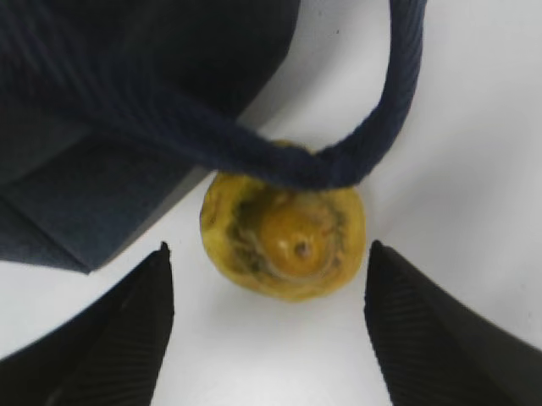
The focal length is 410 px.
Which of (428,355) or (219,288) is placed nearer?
(428,355)

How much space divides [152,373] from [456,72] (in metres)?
0.22

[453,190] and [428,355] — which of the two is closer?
[428,355]

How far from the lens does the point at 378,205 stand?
0.22m

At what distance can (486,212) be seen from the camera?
21.7cm

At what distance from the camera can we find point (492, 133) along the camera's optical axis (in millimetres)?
225

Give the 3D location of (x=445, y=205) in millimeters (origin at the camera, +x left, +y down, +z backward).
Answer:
(-90, 10, -219)

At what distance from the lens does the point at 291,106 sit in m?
0.24

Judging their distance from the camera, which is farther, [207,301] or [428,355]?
[207,301]

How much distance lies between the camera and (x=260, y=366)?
0.21m

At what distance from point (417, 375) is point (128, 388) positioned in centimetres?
5.9

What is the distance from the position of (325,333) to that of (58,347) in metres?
0.16

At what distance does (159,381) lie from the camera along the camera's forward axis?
0.701ft

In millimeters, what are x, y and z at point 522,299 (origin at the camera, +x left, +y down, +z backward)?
(-123, 56, -207)

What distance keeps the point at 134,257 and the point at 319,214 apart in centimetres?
12.1

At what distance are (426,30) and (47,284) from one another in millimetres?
257

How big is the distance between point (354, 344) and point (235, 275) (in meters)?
0.07

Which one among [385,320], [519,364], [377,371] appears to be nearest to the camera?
[519,364]

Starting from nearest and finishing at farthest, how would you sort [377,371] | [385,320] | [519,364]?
1. [519,364]
2. [385,320]
3. [377,371]

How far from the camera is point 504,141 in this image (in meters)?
0.22

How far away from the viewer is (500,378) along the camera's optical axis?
6.1cm

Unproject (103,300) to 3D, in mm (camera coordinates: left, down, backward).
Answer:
(36, 24, -88)

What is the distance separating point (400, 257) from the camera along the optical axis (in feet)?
0.36
